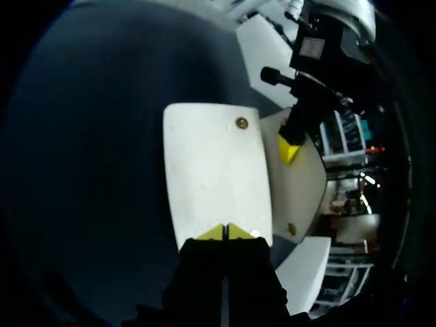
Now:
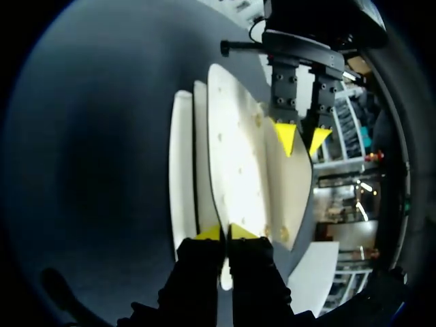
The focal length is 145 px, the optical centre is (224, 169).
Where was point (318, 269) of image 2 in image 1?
[307, 264]
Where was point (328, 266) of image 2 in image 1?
[319, 260]
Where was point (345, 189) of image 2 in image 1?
[348, 181]
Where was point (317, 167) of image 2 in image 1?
hidden
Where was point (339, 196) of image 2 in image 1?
[343, 188]
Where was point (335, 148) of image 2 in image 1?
[336, 140]
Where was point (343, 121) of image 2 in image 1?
[343, 114]
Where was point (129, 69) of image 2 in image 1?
[116, 105]
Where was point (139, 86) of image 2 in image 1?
[127, 120]
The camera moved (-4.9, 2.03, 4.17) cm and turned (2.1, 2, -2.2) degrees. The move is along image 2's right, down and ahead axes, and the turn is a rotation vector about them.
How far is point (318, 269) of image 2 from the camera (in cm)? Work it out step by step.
Match in image 1: (307, 264)
Lens distortion: too large to triangulate
Depth by eye: about 31.2 cm
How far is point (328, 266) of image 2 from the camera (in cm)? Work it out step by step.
Match in image 1: (319, 260)
Lens distortion: too large to triangulate
Depth by eye: about 30.9 cm
